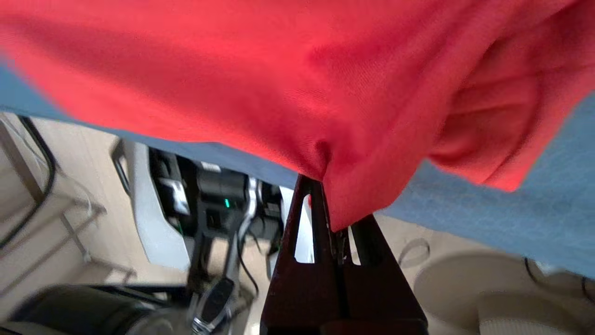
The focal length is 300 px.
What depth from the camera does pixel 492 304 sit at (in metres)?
0.883

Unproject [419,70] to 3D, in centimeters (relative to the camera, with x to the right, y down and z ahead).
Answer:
(3.8, -3.1, 9.2)

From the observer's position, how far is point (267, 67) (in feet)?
0.371

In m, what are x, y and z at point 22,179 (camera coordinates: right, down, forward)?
(-1.162, 0.044, 1.254)

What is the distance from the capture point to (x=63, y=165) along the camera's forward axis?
1193 millimetres

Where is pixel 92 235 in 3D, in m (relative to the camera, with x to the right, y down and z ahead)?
(-0.987, 0.317, 1.434)

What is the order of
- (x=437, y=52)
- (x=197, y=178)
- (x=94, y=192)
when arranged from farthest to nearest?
1. (x=94, y=192)
2. (x=197, y=178)
3. (x=437, y=52)

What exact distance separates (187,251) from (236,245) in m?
0.223

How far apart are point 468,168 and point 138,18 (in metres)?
0.137

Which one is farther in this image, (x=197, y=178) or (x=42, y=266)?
(x=42, y=266)

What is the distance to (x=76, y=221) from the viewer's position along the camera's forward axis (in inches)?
54.18

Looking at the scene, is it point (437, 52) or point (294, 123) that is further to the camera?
point (294, 123)

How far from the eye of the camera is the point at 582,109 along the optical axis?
0.093m

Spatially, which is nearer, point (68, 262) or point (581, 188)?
point (581, 188)

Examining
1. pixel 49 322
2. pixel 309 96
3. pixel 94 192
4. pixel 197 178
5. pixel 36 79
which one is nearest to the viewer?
pixel 309 96

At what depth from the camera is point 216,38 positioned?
0.111 metres

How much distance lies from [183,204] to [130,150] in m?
0.191

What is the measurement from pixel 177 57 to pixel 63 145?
1300 millimetres

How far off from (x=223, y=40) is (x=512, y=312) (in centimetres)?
105.7

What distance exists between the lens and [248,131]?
0.126 m

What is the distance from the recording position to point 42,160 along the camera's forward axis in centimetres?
120.0

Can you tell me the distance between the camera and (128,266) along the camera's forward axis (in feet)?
4.975

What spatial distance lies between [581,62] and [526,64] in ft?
0.039
